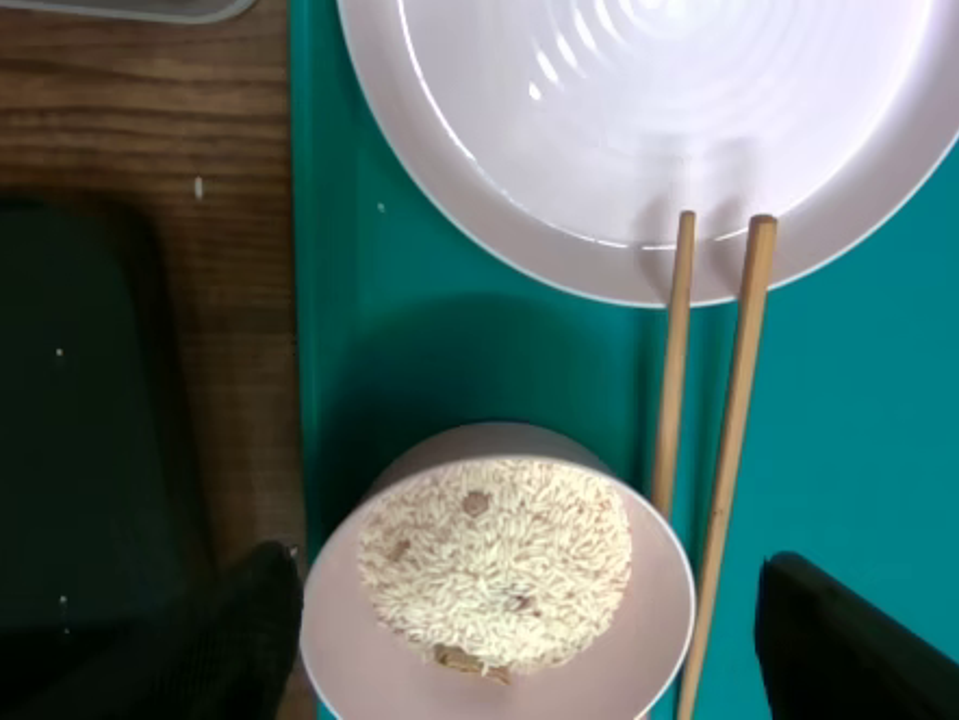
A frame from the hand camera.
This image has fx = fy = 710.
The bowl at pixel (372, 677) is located 7 in from the end effector's fingertips.
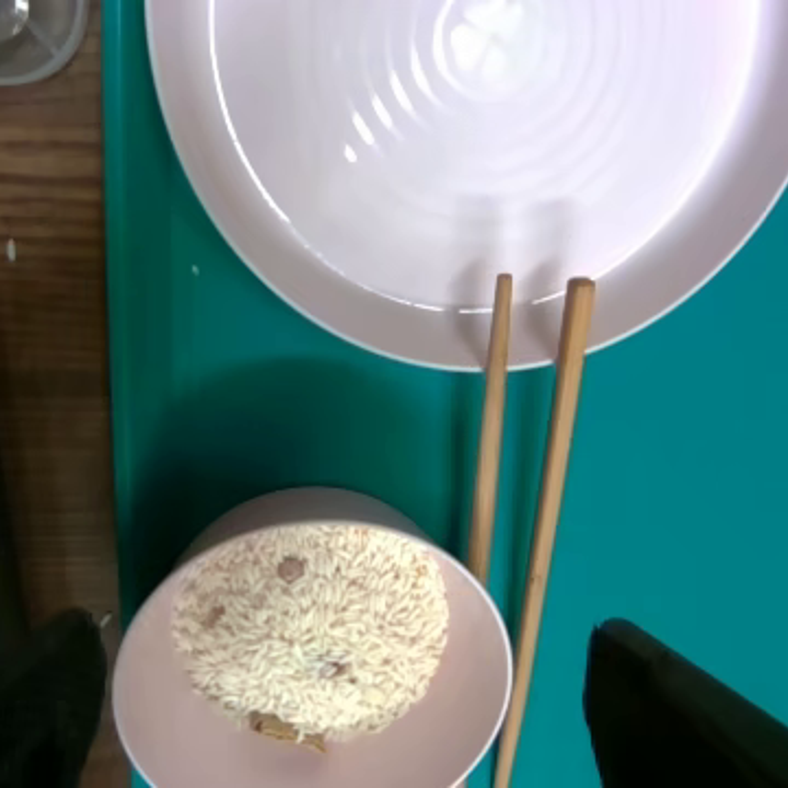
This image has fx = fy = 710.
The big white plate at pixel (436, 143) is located 6 in from the end effector's fingertips.
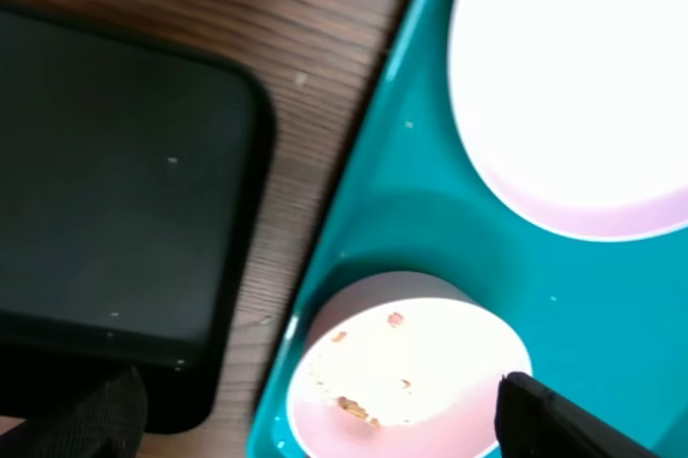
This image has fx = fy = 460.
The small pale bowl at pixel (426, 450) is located 8 in from the end effector's fingertips.
